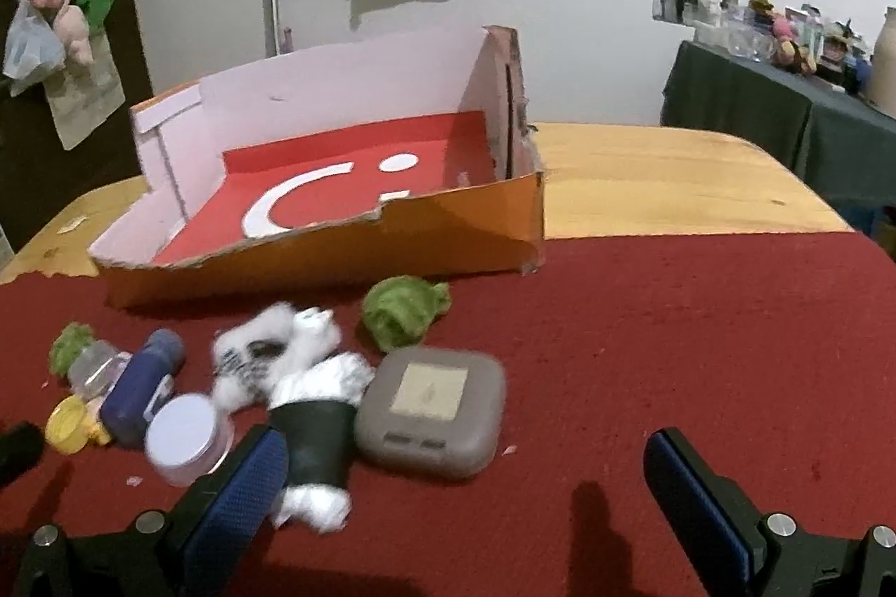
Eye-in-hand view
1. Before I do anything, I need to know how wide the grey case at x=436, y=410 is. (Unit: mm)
46 millimetres
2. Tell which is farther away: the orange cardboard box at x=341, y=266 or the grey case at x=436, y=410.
The orange cardboard box
